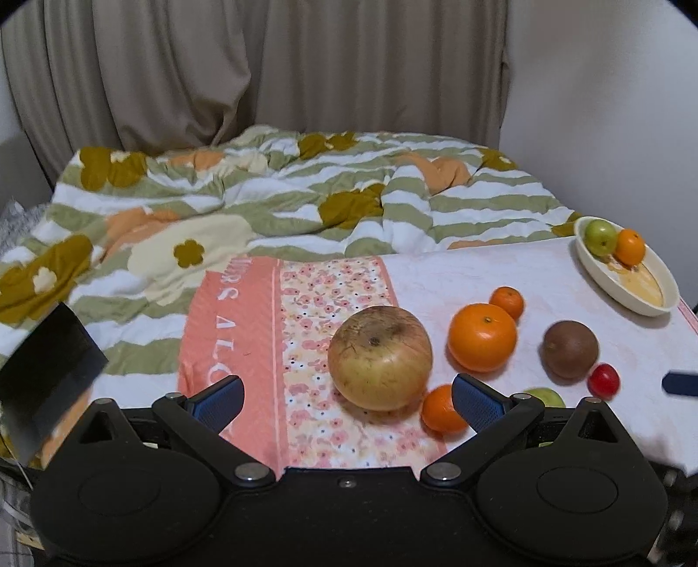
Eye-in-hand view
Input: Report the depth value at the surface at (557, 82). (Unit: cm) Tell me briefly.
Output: The surface at (557, 82) sits about 80.2 centimetres away.
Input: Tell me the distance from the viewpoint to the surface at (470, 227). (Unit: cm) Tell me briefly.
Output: Close to 73.6 centimetres.
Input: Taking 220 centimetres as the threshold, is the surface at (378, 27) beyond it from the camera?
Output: no
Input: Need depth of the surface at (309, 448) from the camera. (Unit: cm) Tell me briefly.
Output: 21.0 centimetres or so.
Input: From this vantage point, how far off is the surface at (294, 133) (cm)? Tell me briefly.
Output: Around 110.2 centimetres.
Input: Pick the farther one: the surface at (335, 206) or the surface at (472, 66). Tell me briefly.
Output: The farther one is the surface at (472, 66).
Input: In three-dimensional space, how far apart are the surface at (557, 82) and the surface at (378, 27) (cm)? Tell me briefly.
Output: I get 71.5 centimetres.
